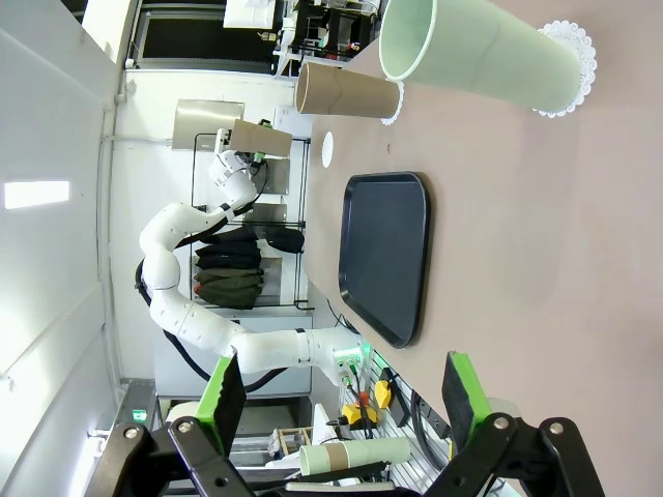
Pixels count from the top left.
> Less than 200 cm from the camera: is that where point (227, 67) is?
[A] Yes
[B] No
[B]
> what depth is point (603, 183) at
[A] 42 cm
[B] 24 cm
[B]
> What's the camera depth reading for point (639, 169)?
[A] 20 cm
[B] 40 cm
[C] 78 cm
[A]
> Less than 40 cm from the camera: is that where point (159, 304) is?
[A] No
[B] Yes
[A]
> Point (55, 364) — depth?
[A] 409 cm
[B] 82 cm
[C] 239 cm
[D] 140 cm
[C]
